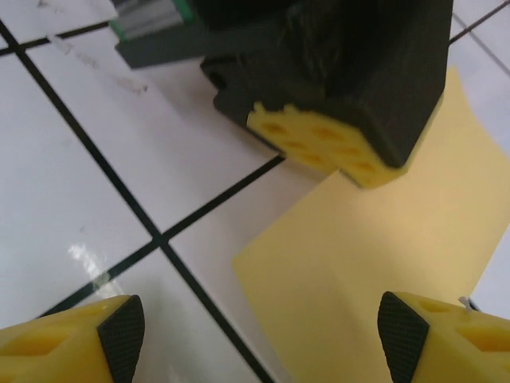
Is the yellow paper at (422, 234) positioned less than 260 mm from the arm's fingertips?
Yes.
